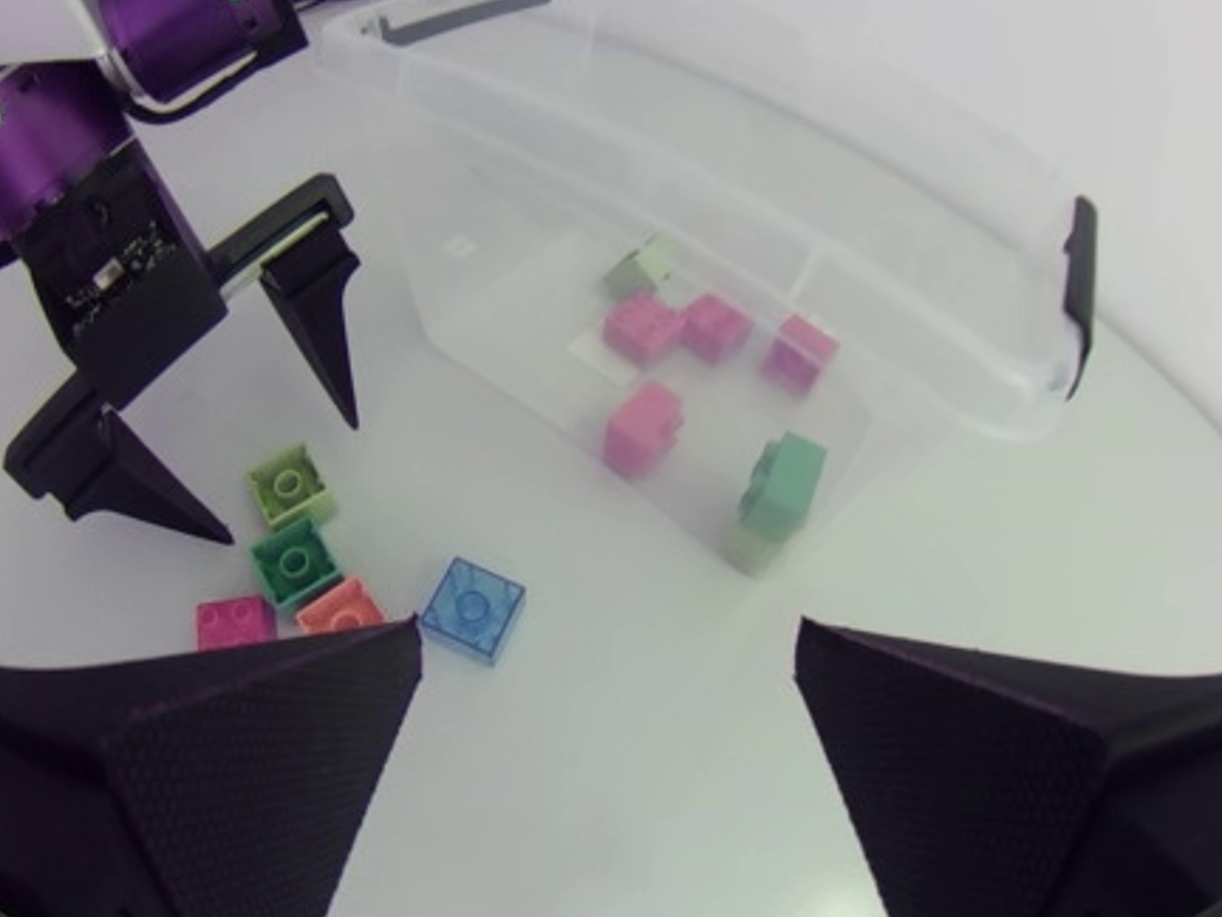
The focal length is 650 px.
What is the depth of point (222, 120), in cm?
46.2
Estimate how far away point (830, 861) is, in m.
0.222
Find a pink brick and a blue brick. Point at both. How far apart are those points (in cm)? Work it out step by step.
Pink brick: pixel (646, 423), depth ≈ 26.2 cm
Blue brick: pixel (468, 618), depth ≈ 23.9 cm
Offset in the image plane ≈ 10.3 cm
Depth offset = 26.2 - 23.9 = 2.3 cm
Total distance = √(offset in the image plane² + depth offset²) = √(10.3² + 2.3²) = 10.6 cm
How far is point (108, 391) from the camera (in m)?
0.137
